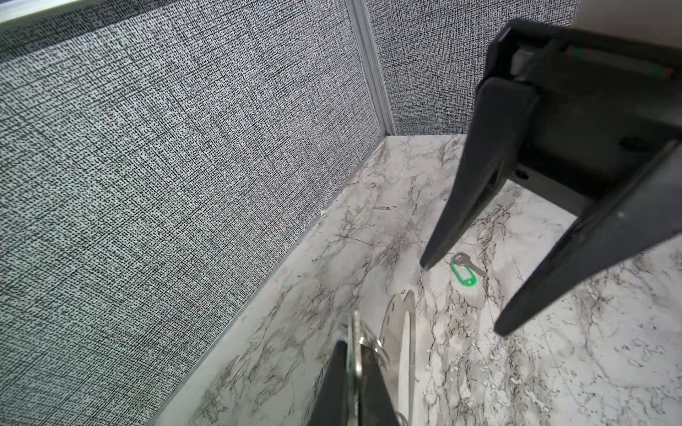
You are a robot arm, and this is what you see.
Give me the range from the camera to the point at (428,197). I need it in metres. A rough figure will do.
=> 0.51 m.
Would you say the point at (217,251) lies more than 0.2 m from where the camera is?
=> Yes.
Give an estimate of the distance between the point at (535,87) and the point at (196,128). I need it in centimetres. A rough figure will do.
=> 48 cm.
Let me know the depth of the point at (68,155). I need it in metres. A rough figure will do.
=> 0.31 m.
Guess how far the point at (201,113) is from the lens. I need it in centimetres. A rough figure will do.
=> 41 cm.
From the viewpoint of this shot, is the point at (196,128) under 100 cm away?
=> Yes.
